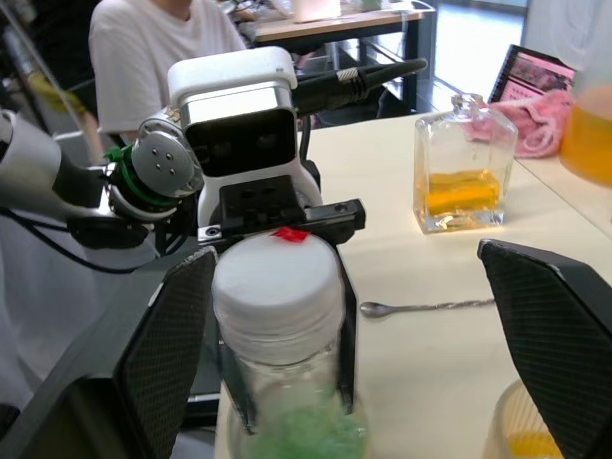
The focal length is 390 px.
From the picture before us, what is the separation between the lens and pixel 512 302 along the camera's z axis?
0.088 metres

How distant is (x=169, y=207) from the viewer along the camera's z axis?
0.337 m

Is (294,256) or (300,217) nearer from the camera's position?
(294,256)

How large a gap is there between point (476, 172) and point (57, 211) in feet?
1.266

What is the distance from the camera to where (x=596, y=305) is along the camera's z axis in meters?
0.065

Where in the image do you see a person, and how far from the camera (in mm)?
[151, 40], 881 mm

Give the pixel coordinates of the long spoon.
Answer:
[431, 307]

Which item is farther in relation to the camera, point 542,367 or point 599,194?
point 599,194

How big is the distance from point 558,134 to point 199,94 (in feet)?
1.782

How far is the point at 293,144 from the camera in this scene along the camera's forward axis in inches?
6.42

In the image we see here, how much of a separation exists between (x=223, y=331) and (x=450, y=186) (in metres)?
0.351

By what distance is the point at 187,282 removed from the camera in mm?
80

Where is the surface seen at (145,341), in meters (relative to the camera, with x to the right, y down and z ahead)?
(-0.025, 0.018, 0.062)

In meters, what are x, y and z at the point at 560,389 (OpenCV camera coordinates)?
(0.047, 0.030, 0.072)

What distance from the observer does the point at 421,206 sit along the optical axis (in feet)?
1.401

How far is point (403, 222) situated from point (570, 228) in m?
0.175

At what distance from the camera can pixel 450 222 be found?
16.71 inches

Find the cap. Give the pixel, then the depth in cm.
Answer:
[280,291], 10.4 cm

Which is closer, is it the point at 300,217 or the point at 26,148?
the point at 300,217

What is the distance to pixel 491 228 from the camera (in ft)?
1.402
